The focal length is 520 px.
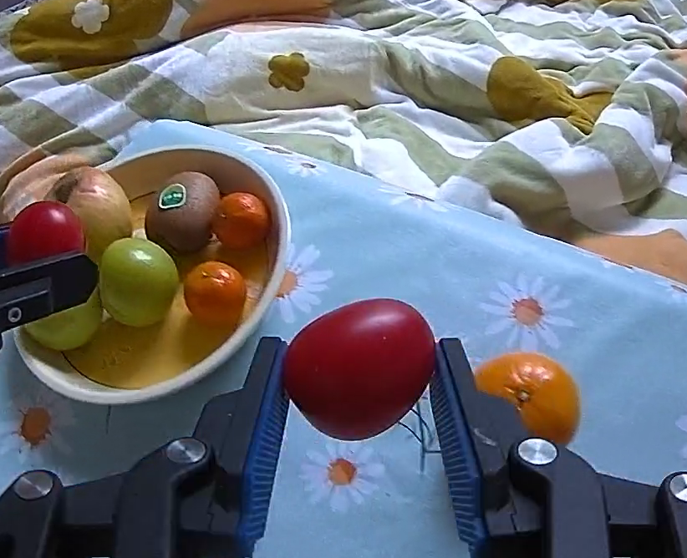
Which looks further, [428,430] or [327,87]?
[327,87]

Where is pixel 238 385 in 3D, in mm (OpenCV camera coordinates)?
(-59, 61, 285)

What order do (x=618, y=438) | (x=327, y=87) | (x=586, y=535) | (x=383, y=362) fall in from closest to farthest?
(x=586, y=535) < (x=383, y=362) < (x=618, y=438) < (x=327, y=87)

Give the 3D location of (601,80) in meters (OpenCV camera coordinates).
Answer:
(0.391, -0.292, 0.664)

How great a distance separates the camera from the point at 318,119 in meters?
0.682

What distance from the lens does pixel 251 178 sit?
0.330 metres

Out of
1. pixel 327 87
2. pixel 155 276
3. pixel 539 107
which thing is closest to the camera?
pixel 155 276

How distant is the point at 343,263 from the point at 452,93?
0.444m

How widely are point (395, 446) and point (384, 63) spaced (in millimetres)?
587

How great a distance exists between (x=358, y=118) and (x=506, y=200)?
28.7 centimetres

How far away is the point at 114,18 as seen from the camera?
777 mm

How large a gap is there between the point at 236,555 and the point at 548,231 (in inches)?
19.69

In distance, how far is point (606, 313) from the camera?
280 millimetres

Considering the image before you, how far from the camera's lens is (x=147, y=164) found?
1.175ft

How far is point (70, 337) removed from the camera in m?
0.275

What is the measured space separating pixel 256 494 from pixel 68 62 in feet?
3.159

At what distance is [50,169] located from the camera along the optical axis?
2.324ft

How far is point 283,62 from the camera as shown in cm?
71.1

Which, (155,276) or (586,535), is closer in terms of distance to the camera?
(586,535)

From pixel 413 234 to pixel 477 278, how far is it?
53mm

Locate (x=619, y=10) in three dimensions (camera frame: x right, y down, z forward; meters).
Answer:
(0.521, -0.492, 0.765)

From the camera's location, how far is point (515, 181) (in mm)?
482

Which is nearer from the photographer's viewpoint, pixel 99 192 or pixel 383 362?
pixel 383 362
